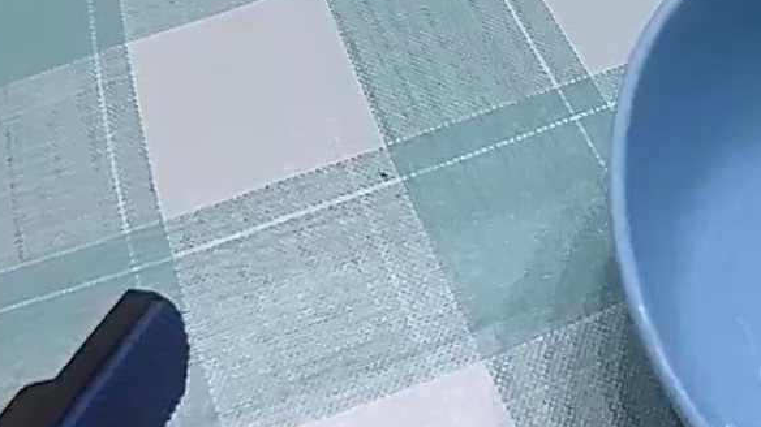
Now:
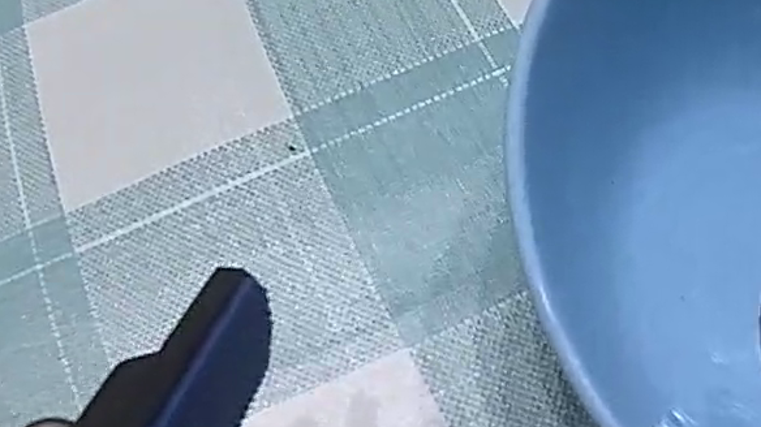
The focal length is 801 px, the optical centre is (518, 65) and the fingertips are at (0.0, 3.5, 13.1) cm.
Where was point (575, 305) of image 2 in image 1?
[663, 323]
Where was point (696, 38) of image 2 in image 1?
out of view
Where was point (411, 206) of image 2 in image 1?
[492, 233]
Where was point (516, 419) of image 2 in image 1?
out of view
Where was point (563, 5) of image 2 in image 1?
[659, 60]
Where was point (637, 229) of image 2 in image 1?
[702, 258]
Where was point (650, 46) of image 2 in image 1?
[723, 99]
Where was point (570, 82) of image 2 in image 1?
[657, 127]
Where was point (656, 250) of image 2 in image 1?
[719, 277]
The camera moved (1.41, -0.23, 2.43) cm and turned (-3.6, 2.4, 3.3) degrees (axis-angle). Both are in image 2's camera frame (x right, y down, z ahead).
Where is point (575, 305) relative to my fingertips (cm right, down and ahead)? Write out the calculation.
In image 1: (663, 323)
Lens distortion: too large to triangulate
Depth ~ 14.6 cm
Right of the camera = (x - centre x) * depth / focal length = (575 - 518) * 14.6 / 801 = 1.0 cm
Down from the camera = (y - centre y) * depth / focal length = (305 - 65) * 14.6 / 801 = 4.4 cm
Offset = (right, down, depth) - fingertips = (1.0, 4.4, 14.6) - (0.0, 3.5, 13.1) = (1.0, 0.9, 1.5) cm
Would the fingertips close on that exact spot? maybe
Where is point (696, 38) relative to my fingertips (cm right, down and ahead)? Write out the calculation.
In image 1: out of view, so can't triangulate
Depth ~ 20.6 cm
Right of the camera = (x - centre x) * depth / focal length = (696 - 518) * 20.6 / 801 = 4.6 cm
Down from the camera = (y - centre y) * depth / focal length = (38 - 65) * 20.6 / 801 = -0.7 cm
Offset = (right, down, depth) - fingertips = (4.6, -0.7, 20.6) - (0.0, 3.5, 13.1) = (4.6, -4.2, 7.5) cm
Would the fingertips close on that exact spot? no
